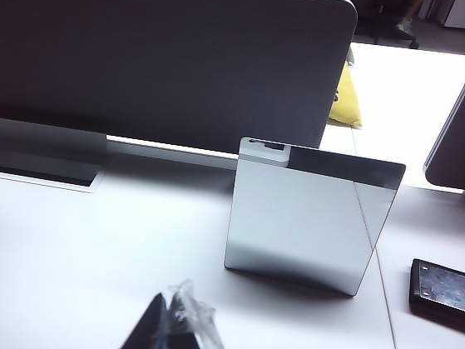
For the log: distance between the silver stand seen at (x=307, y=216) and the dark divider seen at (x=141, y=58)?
0.398 m.
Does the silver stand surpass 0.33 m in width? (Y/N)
N.
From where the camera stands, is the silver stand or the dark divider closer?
The silver stand.
